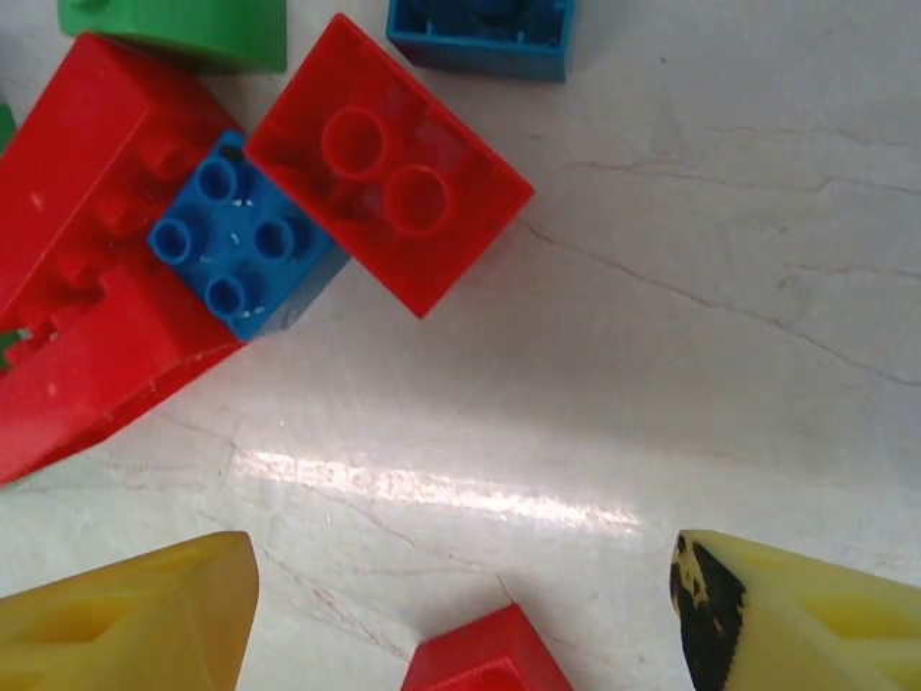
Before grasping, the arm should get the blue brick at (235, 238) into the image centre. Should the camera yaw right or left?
Left

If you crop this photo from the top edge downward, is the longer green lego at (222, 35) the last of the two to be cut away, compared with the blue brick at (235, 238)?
No

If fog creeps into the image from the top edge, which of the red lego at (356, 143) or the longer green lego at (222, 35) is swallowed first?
The longer green lego

